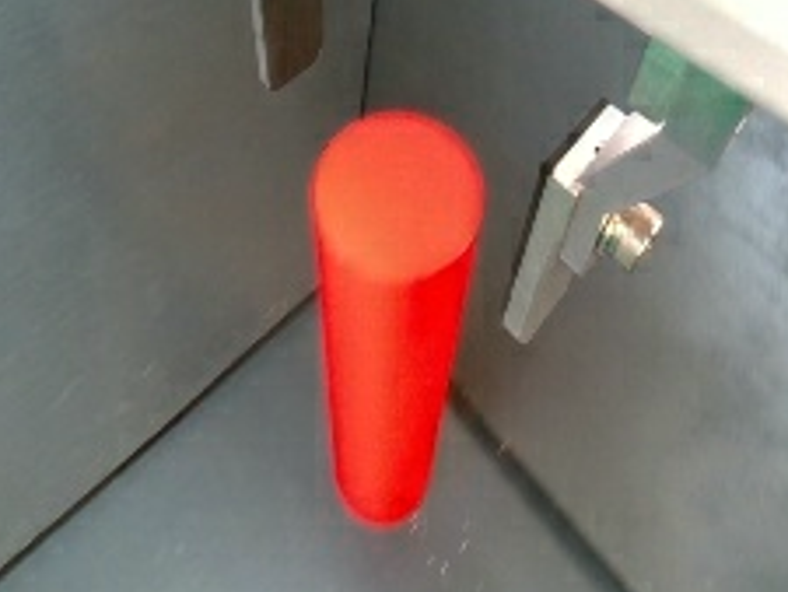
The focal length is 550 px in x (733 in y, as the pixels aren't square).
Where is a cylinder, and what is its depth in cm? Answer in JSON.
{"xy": [394, 197], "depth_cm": 15.7}
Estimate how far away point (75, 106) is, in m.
0.25
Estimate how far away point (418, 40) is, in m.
0.31
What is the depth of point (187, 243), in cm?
28.1
